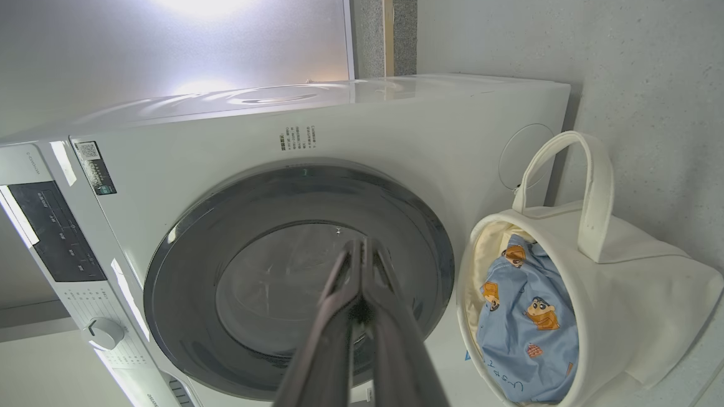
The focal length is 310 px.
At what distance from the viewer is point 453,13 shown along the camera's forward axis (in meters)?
0.809

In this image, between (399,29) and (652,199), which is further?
(399,29)

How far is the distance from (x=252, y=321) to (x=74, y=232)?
290 millimetres

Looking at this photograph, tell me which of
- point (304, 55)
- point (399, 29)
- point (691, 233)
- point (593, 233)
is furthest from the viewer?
point (304, 55)

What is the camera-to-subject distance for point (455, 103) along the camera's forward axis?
1.439ft

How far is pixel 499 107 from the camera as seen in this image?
459mm

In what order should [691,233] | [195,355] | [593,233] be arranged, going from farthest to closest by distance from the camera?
[195,355], [691,233], [593,233]

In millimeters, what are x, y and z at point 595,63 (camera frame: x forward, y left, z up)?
(461, -363, 217)

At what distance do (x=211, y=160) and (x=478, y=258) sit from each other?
442mm

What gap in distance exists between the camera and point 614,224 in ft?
1.246

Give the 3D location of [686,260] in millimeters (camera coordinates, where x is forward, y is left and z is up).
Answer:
(337, -378, -66)

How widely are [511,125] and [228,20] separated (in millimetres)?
1144

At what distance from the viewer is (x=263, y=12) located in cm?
116.0

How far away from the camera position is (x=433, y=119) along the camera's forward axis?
0.440m

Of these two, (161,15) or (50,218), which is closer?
(50,218)

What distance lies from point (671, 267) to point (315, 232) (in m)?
0.452

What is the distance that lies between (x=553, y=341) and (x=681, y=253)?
0.603 feet

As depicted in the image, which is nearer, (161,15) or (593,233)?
(593,233)

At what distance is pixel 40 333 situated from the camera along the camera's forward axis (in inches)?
42.64

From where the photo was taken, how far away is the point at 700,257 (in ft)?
1.176

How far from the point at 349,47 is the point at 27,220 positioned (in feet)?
3.846

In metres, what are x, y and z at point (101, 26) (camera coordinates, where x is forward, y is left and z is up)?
(1.046, 0.926, 0.631)

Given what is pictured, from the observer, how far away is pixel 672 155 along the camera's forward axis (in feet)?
1.238
